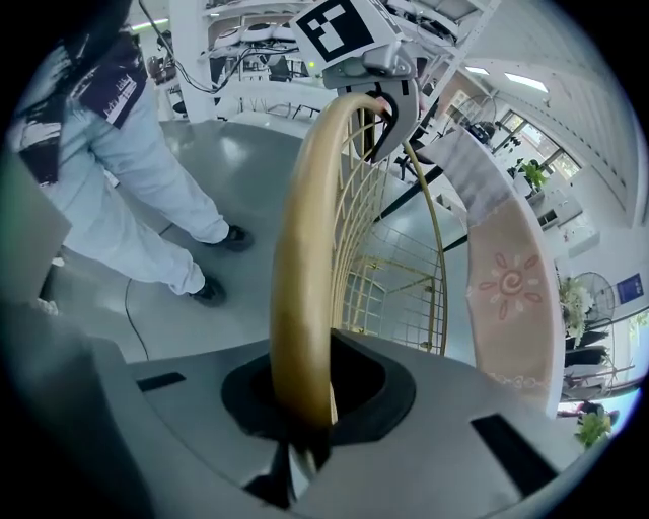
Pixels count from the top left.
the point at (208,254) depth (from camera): 774 millimeters
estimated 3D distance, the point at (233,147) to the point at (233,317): 1544 millimeters
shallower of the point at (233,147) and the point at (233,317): the point at (233,317)
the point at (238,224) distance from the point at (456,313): 1862 millimeters
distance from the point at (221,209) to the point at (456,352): 2136 millimeters
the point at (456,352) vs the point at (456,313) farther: the point at (456,313)
